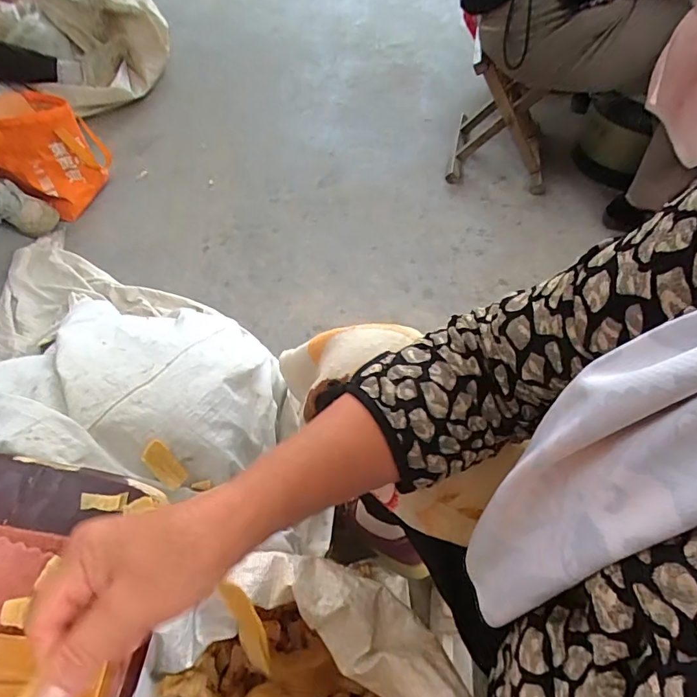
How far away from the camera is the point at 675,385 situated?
7.04 inches

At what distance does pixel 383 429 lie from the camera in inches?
11.58

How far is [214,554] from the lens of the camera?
0.790 ft

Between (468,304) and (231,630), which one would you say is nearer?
(231,630)

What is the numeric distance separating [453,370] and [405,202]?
128.8 cm

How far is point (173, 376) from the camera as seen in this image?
0.595 m

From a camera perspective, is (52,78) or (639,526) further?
(52,78)

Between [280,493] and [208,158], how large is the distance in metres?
1.296

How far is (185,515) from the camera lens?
9.73 inches

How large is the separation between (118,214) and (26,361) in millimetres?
731

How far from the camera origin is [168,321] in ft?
2.392

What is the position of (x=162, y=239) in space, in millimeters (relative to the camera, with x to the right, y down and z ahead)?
(-476, -278, 1161)

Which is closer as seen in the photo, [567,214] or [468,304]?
[468,304]

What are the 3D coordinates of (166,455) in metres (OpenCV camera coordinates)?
(-0.214, 0.126, 0.545)

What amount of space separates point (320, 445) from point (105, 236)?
1.145 metres

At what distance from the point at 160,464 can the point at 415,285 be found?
2.497 feet

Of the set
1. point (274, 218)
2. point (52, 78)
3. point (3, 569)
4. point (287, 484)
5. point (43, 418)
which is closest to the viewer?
point (287, 484)

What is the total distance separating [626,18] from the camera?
0.952 meters

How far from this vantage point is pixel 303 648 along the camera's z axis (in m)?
0.454

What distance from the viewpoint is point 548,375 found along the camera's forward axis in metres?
0.280

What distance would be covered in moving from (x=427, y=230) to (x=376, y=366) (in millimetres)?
1009

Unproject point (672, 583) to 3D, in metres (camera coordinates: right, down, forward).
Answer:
(0.122, 0.088, 0.184)

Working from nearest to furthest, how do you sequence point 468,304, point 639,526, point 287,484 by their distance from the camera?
1. point 639,526
2. point 287,484
3. point 468,304
